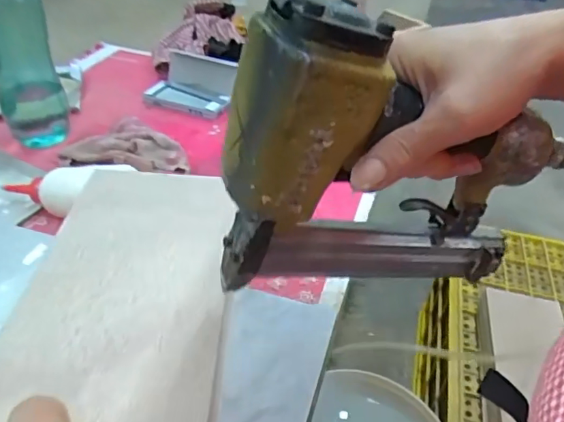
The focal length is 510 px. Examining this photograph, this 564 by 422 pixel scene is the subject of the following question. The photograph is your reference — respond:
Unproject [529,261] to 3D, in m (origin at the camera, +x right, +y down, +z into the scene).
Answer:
(0.542, 0.111, 1.115)

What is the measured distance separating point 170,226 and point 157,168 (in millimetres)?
264

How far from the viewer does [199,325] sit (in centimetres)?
30.2

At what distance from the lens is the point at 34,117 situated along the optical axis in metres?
0.678

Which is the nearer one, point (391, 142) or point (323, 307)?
point (391, 142)

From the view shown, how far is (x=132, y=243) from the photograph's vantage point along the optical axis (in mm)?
355

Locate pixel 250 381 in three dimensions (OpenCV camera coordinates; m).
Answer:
(-0.024, 0.127, 0.380)

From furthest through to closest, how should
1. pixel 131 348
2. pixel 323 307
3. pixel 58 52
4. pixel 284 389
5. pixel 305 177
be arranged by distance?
1. pixel 58 52
2. pixel 323 307
3. pixel 284 389
4. pixel 131 348
5. pixel 305 177

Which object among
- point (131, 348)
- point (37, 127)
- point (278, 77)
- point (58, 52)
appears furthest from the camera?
point (58, 52)

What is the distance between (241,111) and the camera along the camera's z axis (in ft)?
0.781

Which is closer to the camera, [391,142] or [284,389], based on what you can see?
[391,142]

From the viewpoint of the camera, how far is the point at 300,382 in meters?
0.383

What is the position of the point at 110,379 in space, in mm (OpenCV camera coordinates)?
(-91, 89, 270)

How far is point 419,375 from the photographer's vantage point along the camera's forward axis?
1188 millimetres

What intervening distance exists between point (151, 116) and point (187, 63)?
11.1 centimetres

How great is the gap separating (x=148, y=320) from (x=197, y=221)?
3.91 inches

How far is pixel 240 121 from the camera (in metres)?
0.240

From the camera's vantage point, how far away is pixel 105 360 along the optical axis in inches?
11.01

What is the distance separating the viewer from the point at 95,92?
0.764 meters

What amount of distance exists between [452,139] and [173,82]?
24.43 inches

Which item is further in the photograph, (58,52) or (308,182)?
(58,52)

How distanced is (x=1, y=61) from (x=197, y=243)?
1.457 feet

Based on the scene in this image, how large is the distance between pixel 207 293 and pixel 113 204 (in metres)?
0.121
